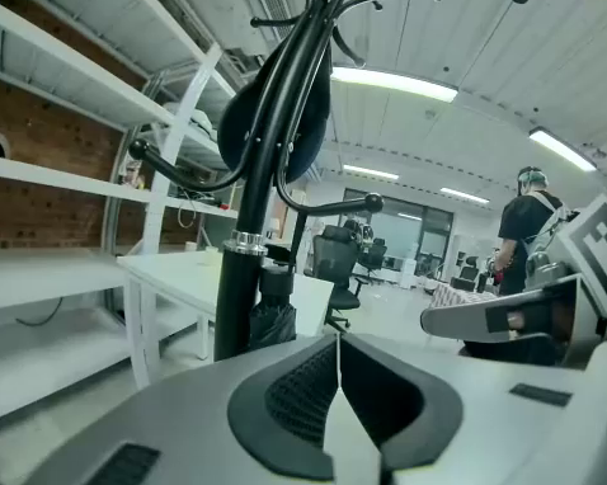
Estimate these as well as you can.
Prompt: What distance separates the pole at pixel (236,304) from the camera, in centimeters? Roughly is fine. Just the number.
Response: 21

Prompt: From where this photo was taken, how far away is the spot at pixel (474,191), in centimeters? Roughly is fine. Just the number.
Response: 343

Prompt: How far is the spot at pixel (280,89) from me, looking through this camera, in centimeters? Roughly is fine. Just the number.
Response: 20

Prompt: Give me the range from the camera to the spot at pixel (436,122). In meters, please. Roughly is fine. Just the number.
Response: 2.08

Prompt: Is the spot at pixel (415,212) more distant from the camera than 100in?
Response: Yes.

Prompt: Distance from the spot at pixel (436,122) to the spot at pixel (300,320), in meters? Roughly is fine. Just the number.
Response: 3.12

